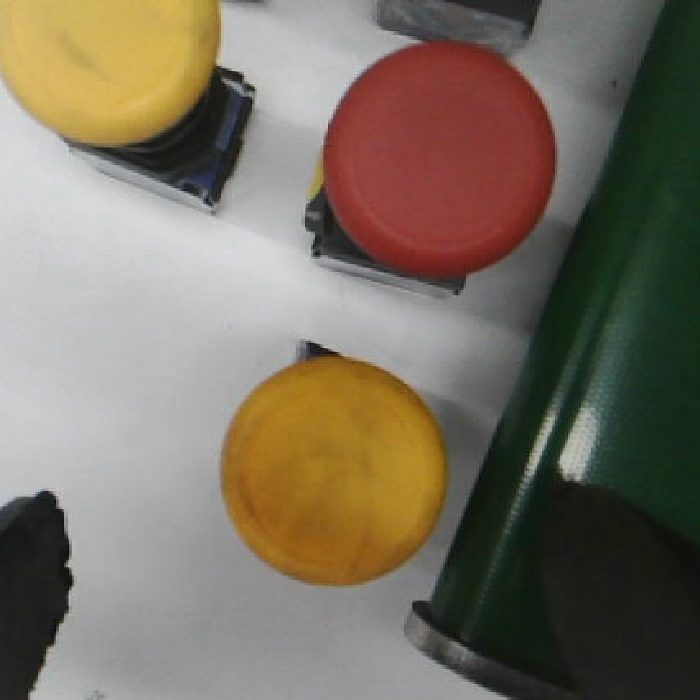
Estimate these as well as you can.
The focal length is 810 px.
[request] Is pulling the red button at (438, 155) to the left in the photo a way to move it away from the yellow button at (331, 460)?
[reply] no
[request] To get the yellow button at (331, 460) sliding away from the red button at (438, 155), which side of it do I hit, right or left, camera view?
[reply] right
